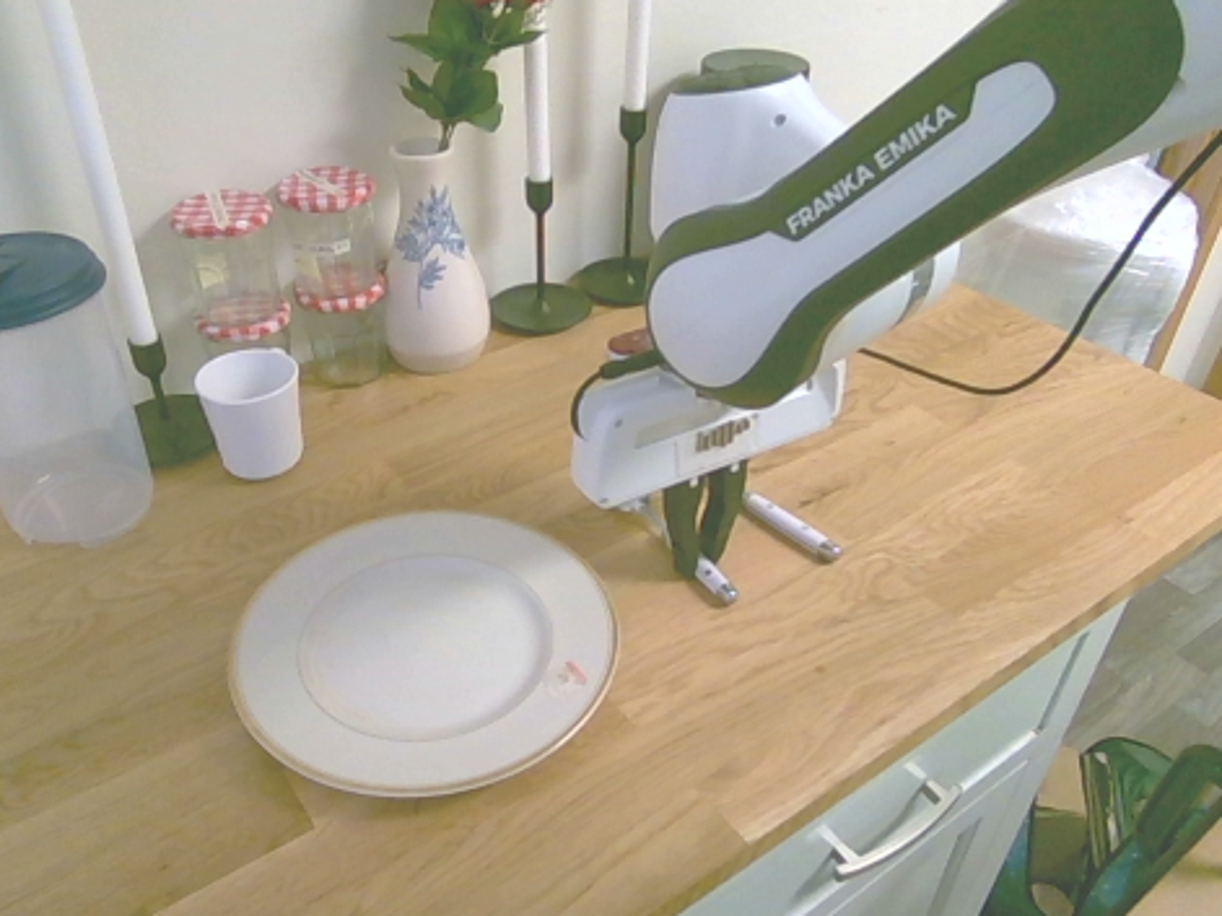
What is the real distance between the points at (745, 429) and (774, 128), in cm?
21.1
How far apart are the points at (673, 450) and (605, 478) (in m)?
0.050
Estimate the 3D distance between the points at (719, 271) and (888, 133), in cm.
9.4
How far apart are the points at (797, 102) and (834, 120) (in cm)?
2.2
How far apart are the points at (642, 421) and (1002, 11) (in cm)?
31.6
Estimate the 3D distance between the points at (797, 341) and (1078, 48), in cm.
15.2
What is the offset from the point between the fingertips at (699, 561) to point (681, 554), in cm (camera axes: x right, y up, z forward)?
-1.7, 0.8, -2.4
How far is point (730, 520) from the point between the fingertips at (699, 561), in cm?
4.5
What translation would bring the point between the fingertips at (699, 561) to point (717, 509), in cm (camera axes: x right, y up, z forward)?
0.9, 3.9, -2.5
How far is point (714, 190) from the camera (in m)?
0.549
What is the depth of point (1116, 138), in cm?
35.0
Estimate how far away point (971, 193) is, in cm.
37.5
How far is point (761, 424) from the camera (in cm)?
67.9
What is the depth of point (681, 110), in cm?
54.7
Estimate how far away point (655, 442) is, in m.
0.643
